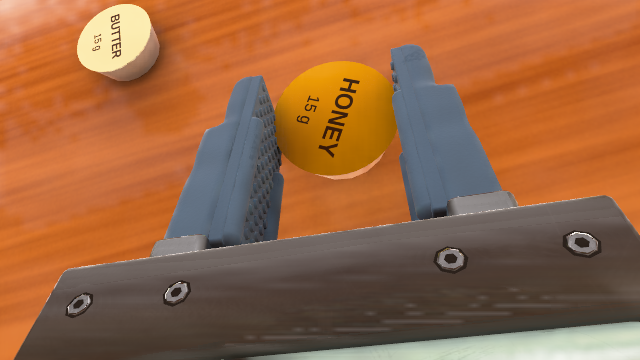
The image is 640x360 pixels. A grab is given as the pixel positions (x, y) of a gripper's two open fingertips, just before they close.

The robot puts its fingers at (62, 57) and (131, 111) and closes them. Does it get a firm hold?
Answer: No

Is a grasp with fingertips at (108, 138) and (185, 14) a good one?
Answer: No

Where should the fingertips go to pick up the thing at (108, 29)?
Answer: [[84, 90], [171, 13]]

